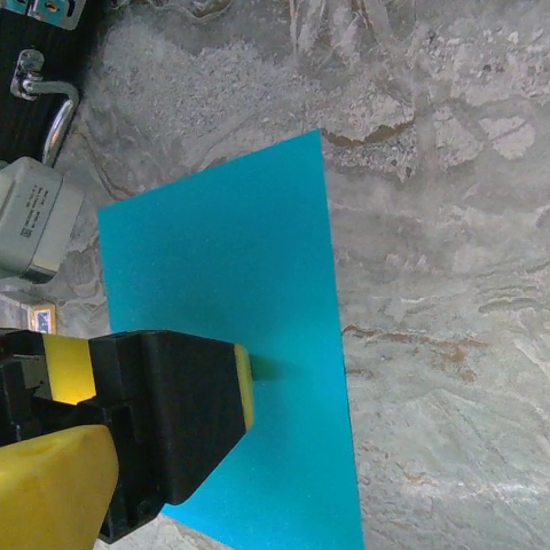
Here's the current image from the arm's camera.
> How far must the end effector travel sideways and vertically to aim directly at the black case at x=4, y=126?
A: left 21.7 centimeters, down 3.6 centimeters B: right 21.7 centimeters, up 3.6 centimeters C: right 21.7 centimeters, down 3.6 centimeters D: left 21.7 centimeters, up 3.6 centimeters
D
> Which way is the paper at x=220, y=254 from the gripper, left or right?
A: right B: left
B
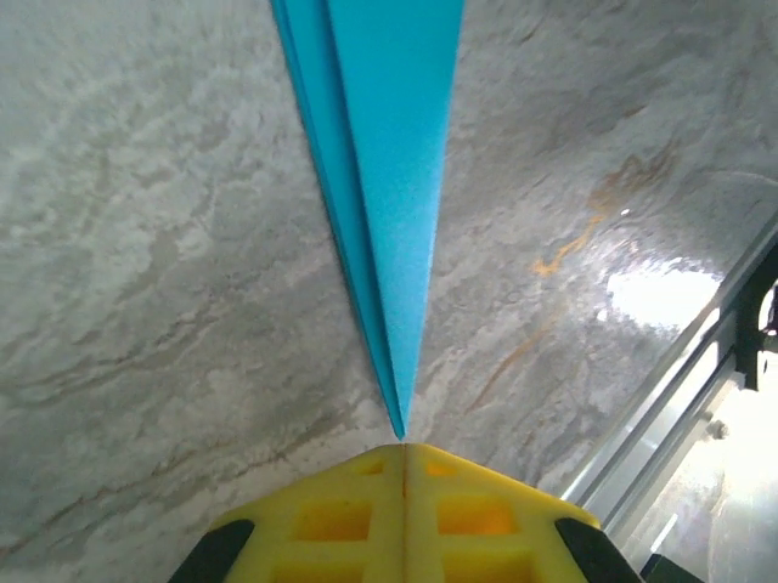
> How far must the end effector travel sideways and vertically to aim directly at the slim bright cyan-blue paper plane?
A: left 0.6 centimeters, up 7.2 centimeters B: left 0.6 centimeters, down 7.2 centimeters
A
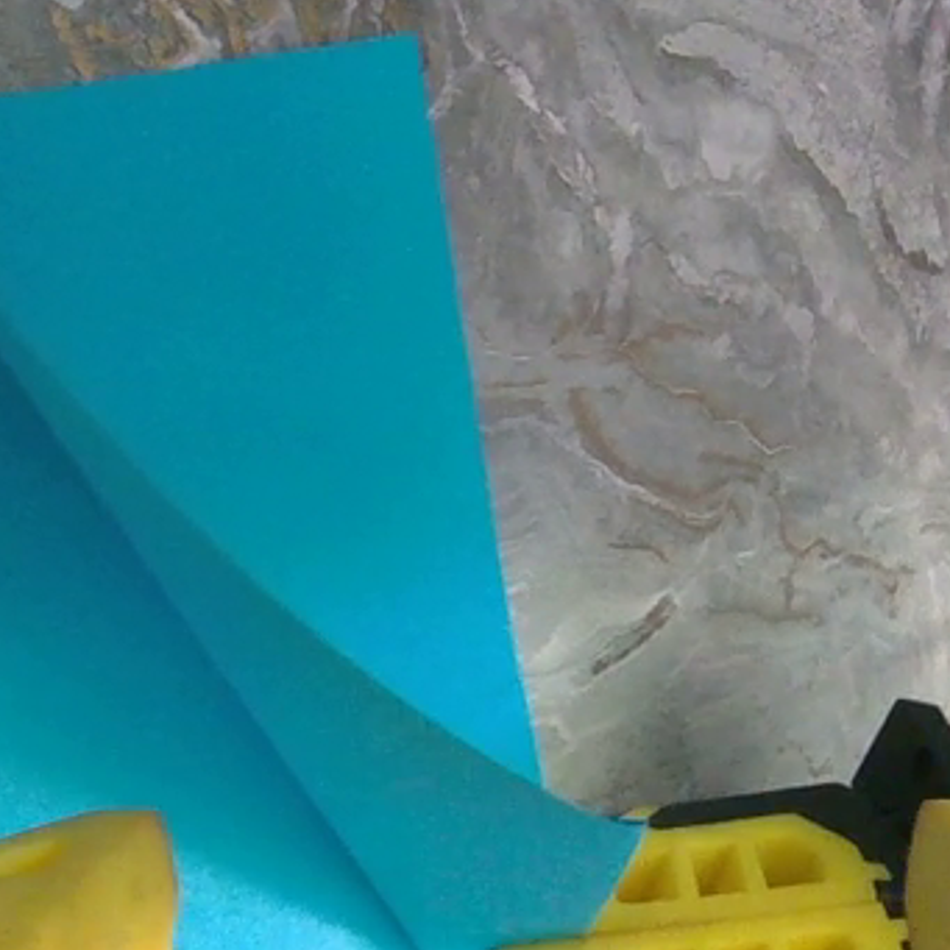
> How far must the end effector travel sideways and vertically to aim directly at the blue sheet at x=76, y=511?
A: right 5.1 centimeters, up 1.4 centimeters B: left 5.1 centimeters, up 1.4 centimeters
B
